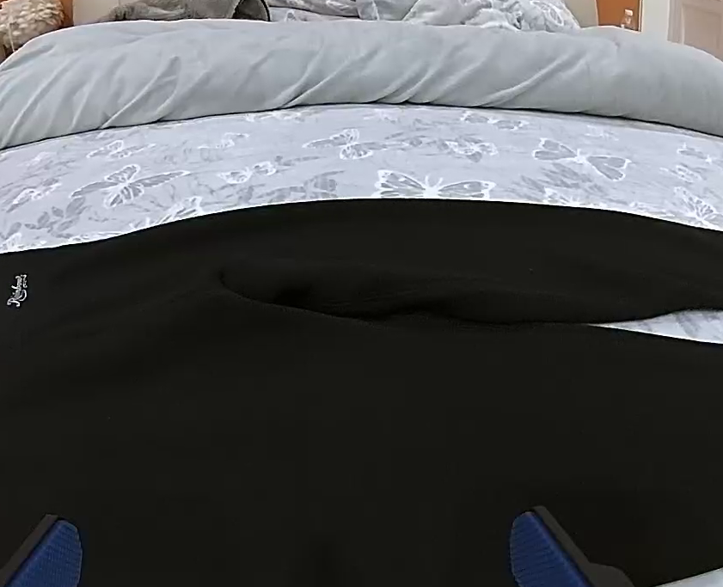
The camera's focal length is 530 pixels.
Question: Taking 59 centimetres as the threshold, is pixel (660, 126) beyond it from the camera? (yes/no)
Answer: yes

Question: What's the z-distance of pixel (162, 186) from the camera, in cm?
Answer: I'd say 61.1 centimetres.

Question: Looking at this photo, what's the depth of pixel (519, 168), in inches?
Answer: Close to 24.6 inches.

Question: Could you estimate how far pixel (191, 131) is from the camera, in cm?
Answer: Its depth is about 82.7 centimetres.

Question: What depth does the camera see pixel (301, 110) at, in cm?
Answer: It's roughly 87.7 centimetres from the lens.

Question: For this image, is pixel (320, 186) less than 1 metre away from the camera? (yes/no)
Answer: yes

